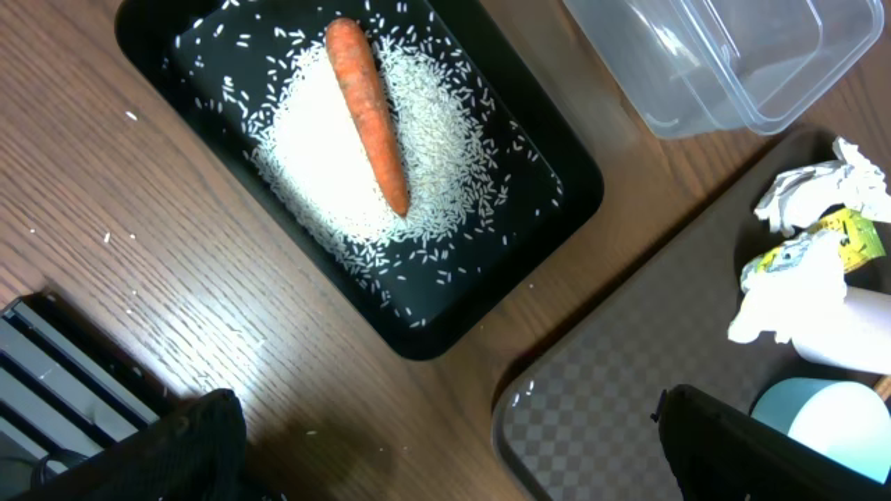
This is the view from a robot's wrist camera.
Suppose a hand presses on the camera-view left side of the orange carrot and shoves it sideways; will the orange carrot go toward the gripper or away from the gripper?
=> toward the gripper
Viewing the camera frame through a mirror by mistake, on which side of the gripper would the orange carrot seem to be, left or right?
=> right
